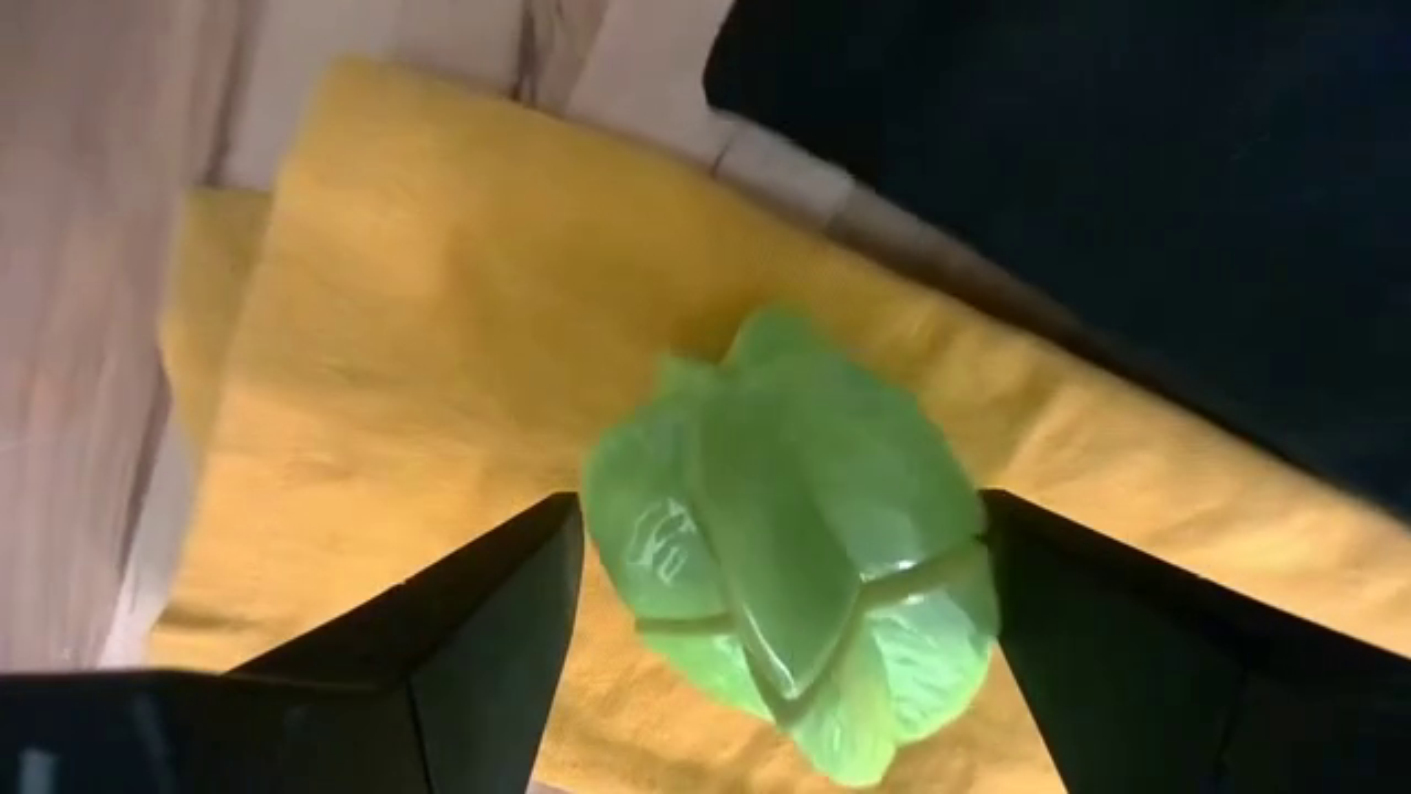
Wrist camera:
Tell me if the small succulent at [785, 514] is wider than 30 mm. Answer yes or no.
Yes.
